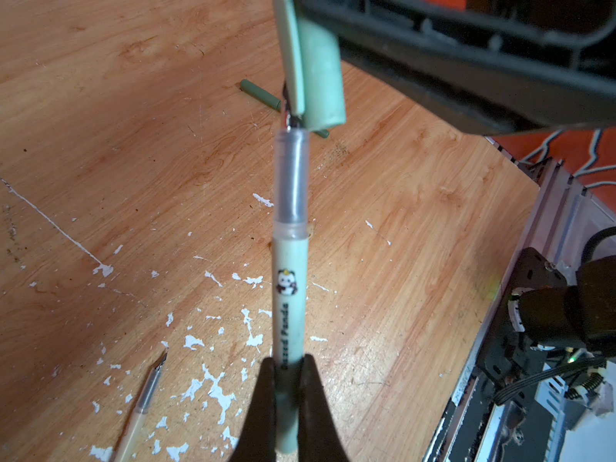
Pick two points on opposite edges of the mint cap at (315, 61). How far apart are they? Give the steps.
Physical size ~ 1.6 cm
Endpoints: (283, 67), (340, 58)
Apparent size = sqrt((340 - 283)**2 + (67 - 58)**2) = 58 px
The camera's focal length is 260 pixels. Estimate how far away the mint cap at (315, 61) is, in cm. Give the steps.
Distance from the camera = focal length * physical size / apparent size = 260 * 1.6 / 58 = 7.2 cm
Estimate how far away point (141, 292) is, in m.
0.253
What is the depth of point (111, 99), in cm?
31.5
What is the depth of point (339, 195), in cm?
34.3
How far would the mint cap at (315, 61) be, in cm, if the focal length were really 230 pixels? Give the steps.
Distance from the camera = focal length * physical size / apparent size = 230 * 1.6 / 58 = 6.3 cm
